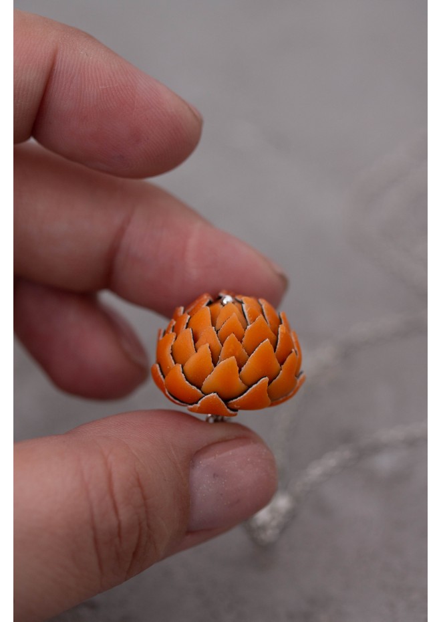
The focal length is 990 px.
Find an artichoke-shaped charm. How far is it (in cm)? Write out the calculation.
Location: (228, 356)
Endpoints: (157, 358), (300, 355)
Span in pixels = sqrt((300 - 157)**2 + (358 - 355)**2) = 143 px
Actual span ~ 2.0 cm
Depth = focal length * actual span / span in pixels = 990 * 2.0 / 143 = 13.8 cm
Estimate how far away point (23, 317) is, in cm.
18.6
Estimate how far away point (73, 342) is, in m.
0.184
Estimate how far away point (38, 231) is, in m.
0.170
